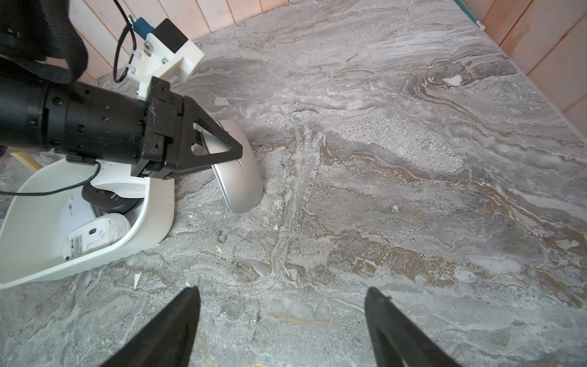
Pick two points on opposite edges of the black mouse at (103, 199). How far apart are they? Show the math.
Actual size ≈ 8.0 cm
Endpoints: (81, 193), (132, 208)
Size in pixels = √((132 - 81)² + (208 - 193)²) = 53 px
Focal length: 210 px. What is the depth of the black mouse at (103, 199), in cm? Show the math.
Depth = focal length × actual size / size in pixels = 210 × 8.0 / 53 = 31.7 cm
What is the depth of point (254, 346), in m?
0.222
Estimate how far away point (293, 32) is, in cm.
41.1
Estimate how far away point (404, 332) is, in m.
0.065
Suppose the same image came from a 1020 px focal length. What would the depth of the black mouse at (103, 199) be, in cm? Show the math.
Depth = focal length × actual size / size in pixels = 1020 × 8.0 / 53 = 154.0 cm
